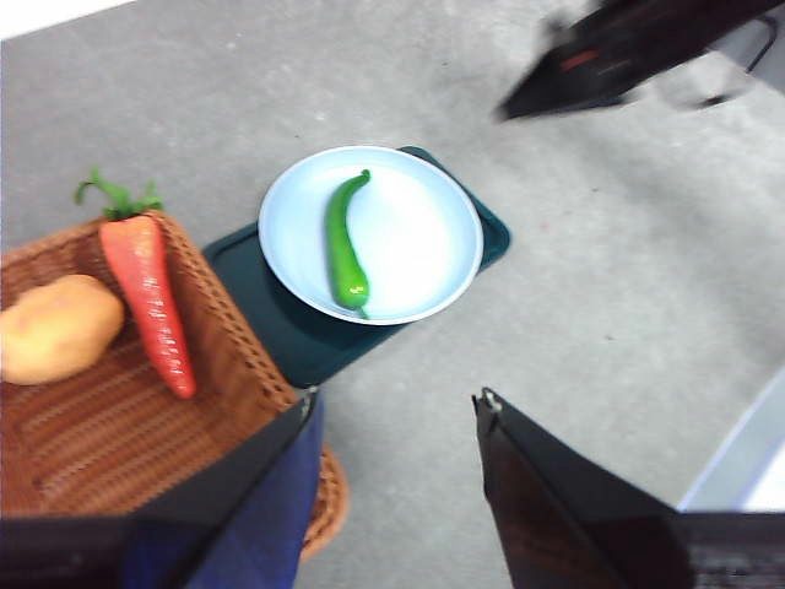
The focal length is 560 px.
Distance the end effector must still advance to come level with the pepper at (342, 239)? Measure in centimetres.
About 36.6 cm, forward only.
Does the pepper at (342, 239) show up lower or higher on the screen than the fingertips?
The pepper at (342, 239) is higher in the photo.
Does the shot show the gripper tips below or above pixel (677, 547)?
In the shot, the gripper tips are above pixel (677, 547).
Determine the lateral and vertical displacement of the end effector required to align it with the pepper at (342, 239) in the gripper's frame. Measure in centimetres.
Aligning the claw with the pepper at (342, 239) in the tool frame takes 5.2 cm to the left and 5.5 cm down.
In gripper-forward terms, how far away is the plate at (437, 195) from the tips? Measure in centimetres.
44.6 cm from the fingertips.
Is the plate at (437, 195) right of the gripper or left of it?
Looks like right.
